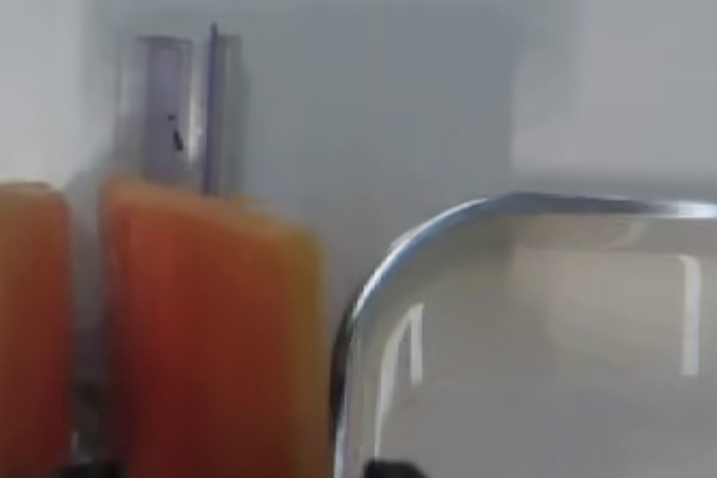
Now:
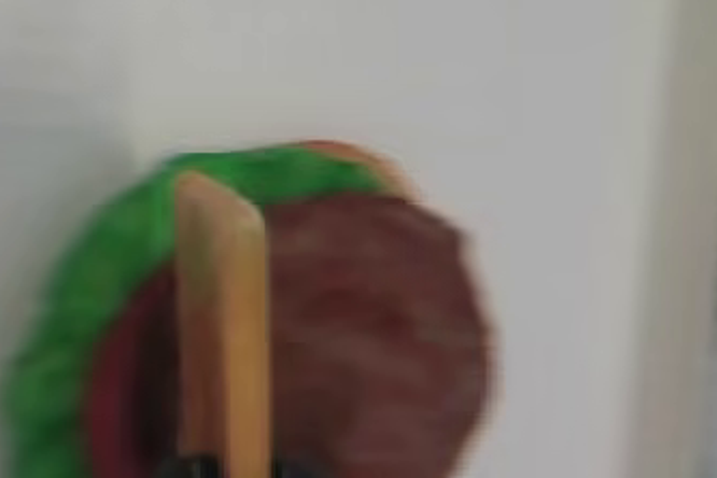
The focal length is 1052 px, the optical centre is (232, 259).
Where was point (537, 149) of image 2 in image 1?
out of view
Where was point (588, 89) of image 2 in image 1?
out of view
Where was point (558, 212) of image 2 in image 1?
out of view
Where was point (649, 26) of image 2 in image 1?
out of view
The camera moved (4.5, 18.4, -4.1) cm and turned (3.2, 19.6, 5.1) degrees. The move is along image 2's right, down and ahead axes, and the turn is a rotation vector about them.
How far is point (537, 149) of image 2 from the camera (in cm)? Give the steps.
In image 1: out of view, so can't triangulate
Depth by eye ≈ 31.2 cm
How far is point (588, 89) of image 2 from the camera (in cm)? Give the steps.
In image 1: out of view, so can't triangulate
Depth by eye ≈ 31.8 cm
